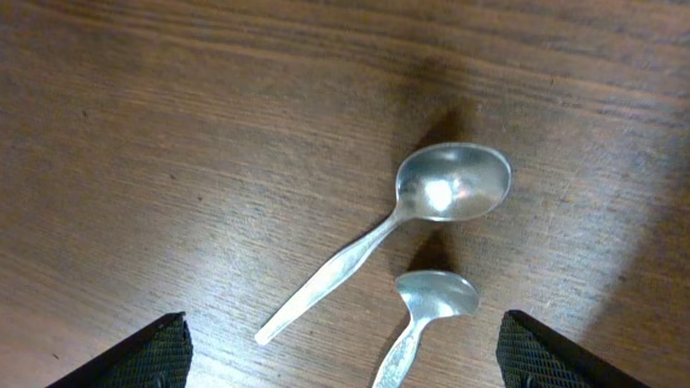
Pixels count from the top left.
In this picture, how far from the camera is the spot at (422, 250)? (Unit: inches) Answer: about 5.5 in
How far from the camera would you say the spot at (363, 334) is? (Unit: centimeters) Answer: about 16.7 cm
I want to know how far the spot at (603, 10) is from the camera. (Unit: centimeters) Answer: about 9.3 cm
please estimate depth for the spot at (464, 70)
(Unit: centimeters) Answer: about 10.7 cm
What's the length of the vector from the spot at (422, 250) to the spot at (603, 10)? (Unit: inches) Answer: about 3.4 in
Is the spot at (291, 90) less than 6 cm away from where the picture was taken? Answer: no
